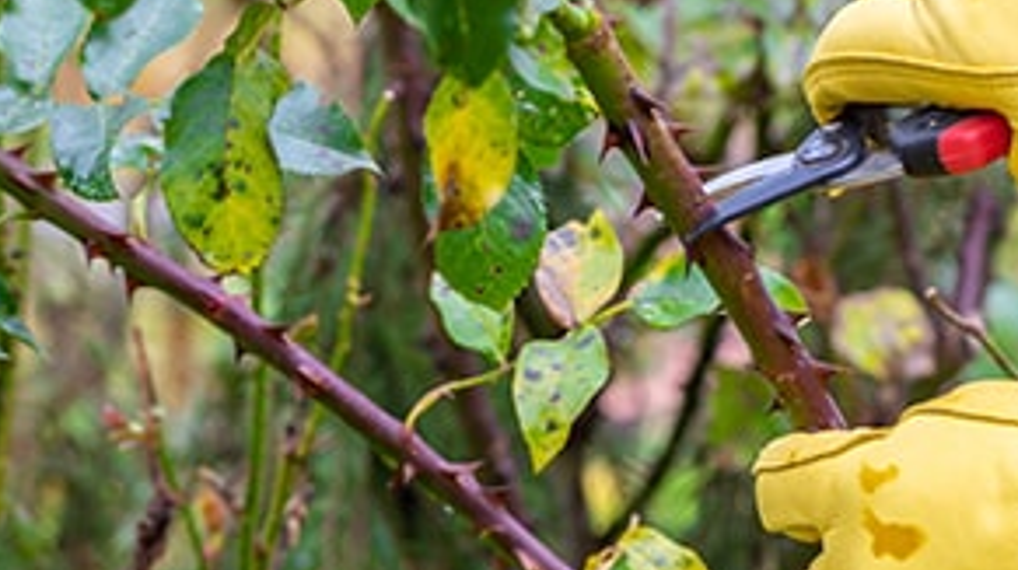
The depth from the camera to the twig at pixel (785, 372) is 117.6 cm.
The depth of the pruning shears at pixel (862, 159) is 117.8 cm.
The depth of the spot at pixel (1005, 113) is 115.4 cm.
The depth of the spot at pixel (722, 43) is 154.4 cm.
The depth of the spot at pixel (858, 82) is 117.6 cm.
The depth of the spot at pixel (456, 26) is 98.9 cm.
